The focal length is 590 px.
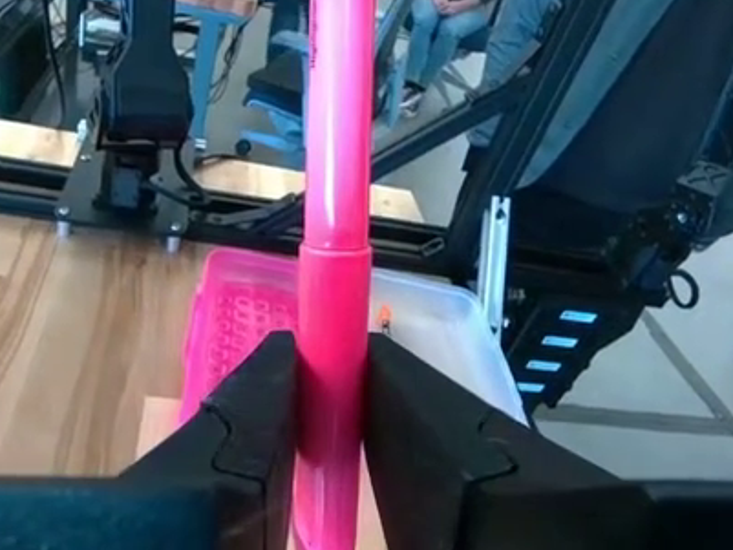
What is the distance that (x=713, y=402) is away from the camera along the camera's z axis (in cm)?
211.8

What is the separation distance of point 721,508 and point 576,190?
28.09 inches

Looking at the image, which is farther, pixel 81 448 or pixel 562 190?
pixel 562 190

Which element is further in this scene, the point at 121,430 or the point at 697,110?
the point at 697,110

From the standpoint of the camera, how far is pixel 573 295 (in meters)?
0.75

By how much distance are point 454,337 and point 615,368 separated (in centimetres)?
168.0

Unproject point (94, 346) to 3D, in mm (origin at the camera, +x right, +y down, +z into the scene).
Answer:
(-223, 59, 460)

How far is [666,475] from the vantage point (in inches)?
69.54

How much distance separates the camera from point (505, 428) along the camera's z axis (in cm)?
7.3

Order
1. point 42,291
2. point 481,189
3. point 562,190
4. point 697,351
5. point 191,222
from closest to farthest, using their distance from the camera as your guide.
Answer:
point 42,291, point 191,222, point 481,189, point 562,190, point 697,351

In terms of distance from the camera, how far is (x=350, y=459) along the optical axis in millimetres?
96

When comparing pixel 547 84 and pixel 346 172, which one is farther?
pixel 547 84

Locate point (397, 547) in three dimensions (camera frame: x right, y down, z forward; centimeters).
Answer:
(0.4, 3.8, 8.5)

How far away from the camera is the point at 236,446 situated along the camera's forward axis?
0.208 ft

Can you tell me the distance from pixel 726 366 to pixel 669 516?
264.0 centimetres

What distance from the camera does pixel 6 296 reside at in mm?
468

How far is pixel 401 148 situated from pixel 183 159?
215 millimetres

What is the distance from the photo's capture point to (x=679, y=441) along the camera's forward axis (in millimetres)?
1902

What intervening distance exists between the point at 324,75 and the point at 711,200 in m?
0.71

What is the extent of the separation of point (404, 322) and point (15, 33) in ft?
6.12

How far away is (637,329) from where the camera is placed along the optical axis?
2345mm

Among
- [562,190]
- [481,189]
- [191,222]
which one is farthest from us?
[562,190]

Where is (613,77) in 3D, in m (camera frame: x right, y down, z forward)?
(0.227, -0.185, 0.581)
